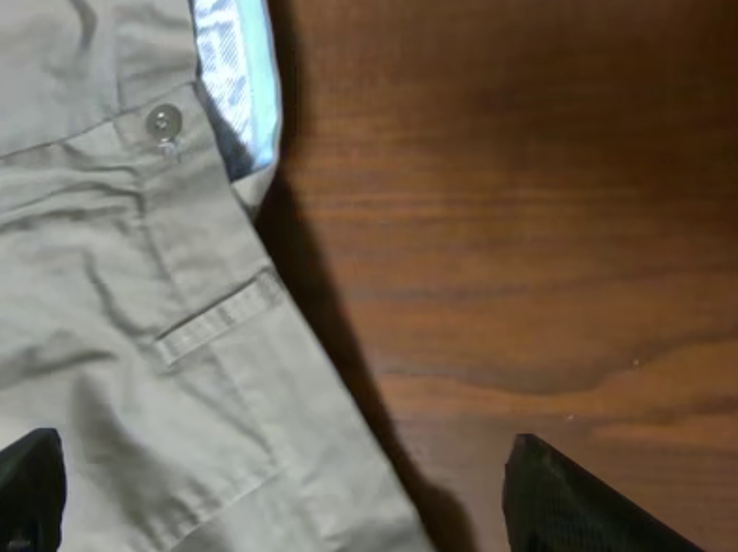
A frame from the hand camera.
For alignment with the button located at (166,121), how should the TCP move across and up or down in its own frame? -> Left: 5.2 cm; up: 1.7 cm
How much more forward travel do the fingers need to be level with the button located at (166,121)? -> Approximately 18.9 cm
